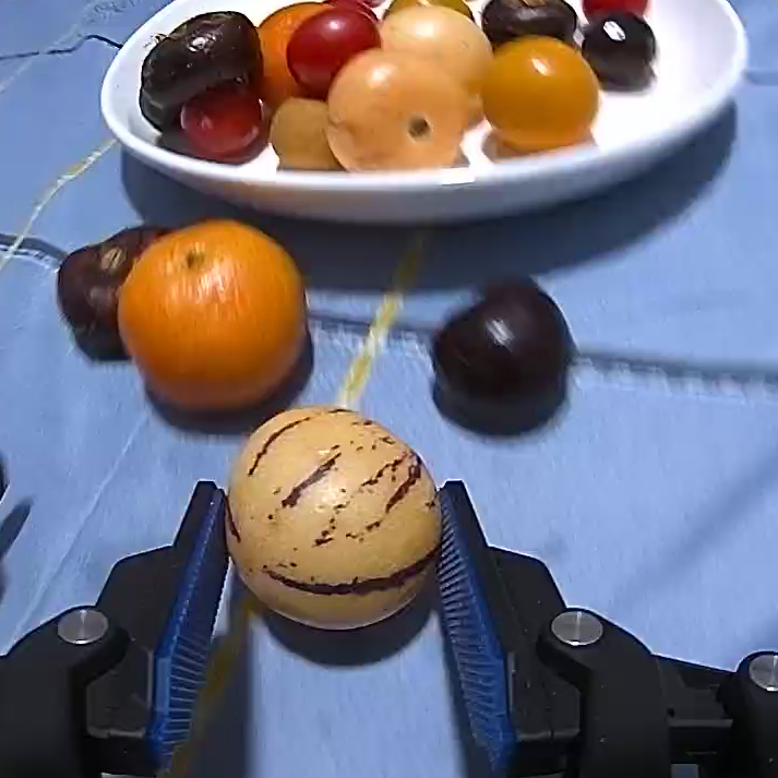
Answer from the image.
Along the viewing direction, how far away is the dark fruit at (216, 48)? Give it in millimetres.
201

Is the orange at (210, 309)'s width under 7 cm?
Yes

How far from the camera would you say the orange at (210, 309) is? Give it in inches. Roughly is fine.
6

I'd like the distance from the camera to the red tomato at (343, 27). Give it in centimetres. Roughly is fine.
19

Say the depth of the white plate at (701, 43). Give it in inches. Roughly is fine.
8

